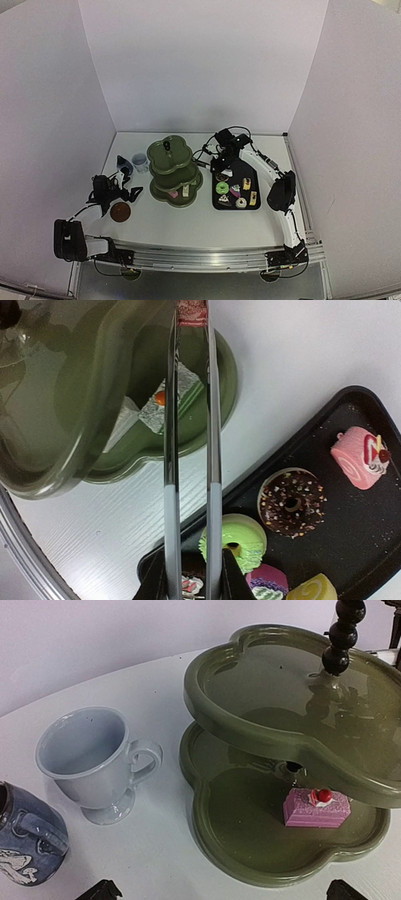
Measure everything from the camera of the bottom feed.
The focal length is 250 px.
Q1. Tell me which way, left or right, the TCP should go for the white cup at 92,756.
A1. left

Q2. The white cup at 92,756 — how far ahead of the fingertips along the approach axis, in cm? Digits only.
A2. 15.4

